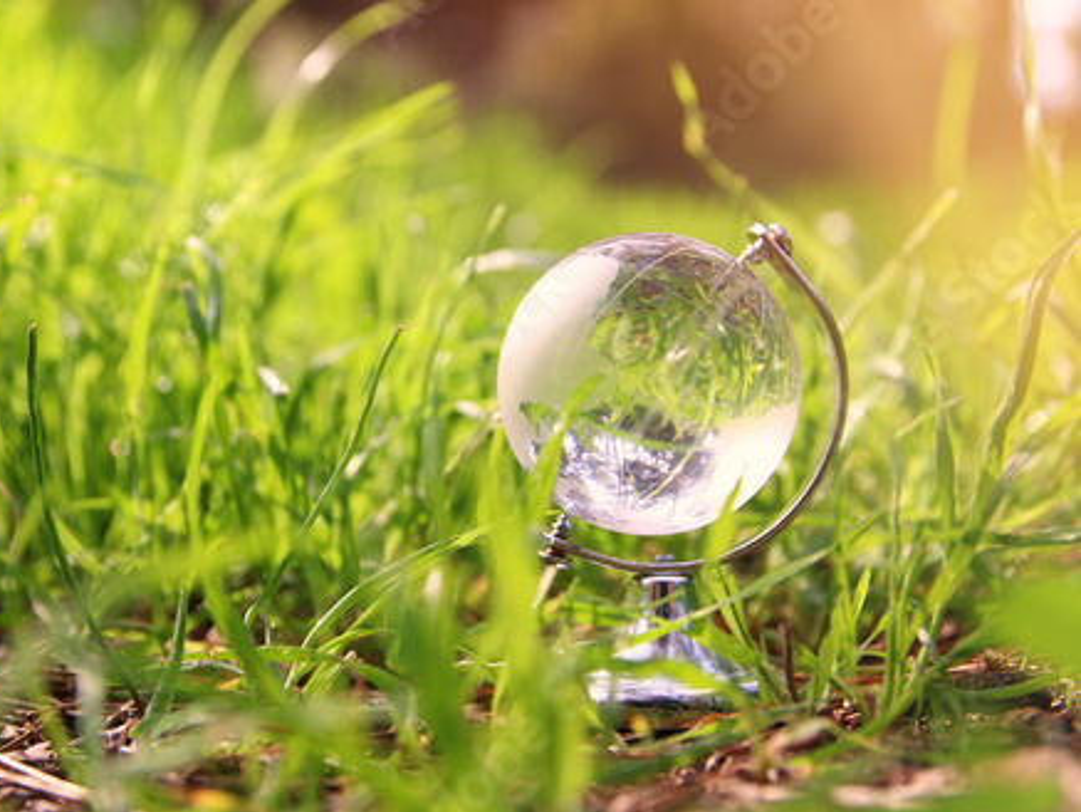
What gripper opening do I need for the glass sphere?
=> Somewhere near 49 mm.
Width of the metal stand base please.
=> Around 25 mm across.
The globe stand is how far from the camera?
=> 278 mm from the camera.
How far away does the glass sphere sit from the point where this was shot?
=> Close to 265 mm.
